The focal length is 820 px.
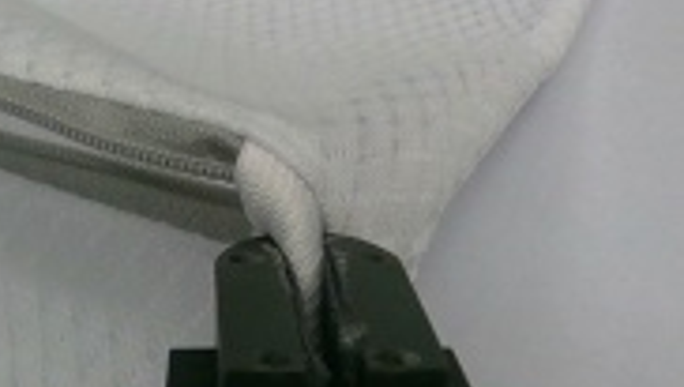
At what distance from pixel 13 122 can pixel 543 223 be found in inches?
4.91

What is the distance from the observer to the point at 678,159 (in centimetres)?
22.0

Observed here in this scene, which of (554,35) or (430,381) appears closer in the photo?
(430,381)

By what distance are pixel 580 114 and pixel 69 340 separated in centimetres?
14.6

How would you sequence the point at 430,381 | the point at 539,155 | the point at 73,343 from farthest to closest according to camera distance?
the point at 539,155 > the point at 73,343 > the point at 430,381

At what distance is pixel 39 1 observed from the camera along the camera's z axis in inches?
9.68

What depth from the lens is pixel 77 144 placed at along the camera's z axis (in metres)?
0.173

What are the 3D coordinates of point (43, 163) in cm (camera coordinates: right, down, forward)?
(-6.8, -0.7, 18.1)

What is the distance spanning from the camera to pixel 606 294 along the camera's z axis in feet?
0.614

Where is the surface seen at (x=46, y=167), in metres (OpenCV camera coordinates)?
(-0.067, -0.006, 0.181)

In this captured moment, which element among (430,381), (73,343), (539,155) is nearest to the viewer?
(430,381)

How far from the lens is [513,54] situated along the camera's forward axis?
242mm

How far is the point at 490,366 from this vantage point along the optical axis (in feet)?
0.563

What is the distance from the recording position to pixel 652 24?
26.1 cm

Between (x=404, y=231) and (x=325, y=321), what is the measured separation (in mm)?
96

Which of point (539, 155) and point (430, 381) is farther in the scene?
point (539, 155)

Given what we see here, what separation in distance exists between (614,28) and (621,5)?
1.3 centimetres

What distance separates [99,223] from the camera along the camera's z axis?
0.180 m

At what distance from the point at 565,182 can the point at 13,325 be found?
0.447ft

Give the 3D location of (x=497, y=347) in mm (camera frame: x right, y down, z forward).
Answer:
(33, 33, 175)

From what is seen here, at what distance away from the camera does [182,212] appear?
17.6 cm

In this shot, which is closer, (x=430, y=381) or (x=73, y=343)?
(x=430, y=381)

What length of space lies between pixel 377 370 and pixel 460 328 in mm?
105
